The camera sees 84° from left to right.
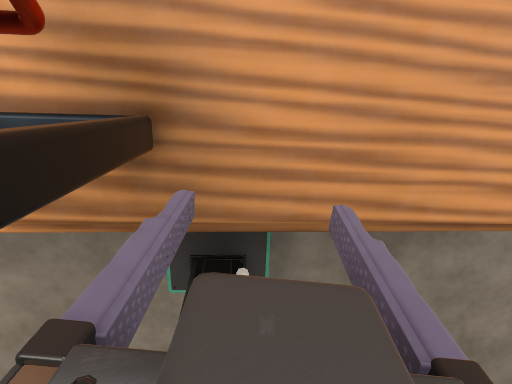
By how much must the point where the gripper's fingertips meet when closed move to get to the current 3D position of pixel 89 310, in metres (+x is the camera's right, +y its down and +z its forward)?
(-0.050, 0.022, -0.091)

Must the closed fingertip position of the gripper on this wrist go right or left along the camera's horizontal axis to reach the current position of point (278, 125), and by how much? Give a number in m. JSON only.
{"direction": "right", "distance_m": 0.030}

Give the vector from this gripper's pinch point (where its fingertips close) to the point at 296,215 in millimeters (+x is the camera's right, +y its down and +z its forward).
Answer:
(63, 28, 301)

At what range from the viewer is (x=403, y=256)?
142.5 centimetres

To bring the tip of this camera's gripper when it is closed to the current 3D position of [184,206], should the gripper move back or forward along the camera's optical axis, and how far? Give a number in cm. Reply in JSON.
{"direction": "back", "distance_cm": 2.4}

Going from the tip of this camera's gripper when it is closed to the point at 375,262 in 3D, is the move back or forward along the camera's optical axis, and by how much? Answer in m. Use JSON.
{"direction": "back", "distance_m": 0.056}

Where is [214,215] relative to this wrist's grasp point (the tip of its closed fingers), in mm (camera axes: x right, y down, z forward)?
(-72, 27, 291)

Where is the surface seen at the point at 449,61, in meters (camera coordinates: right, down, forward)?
(0.285, -0.192, 0.416)

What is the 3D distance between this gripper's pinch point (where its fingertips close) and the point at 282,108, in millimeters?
286

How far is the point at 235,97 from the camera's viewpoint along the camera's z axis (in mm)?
409

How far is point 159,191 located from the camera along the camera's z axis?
0.441m

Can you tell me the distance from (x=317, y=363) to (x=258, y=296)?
13mm

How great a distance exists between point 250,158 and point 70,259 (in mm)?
1263

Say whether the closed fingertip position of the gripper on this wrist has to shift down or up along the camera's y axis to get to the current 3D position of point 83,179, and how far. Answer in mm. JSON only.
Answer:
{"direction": "up", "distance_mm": 21}

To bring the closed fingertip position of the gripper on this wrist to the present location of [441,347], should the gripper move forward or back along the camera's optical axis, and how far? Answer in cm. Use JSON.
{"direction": "back", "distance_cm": 9.1}

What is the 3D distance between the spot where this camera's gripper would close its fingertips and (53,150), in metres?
0.143

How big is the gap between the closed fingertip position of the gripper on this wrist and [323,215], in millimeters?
325

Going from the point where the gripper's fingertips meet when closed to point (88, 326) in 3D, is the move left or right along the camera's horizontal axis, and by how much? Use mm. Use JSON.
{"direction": "left", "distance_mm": 46}

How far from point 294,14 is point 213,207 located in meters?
0.301

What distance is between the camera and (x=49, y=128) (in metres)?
0.187
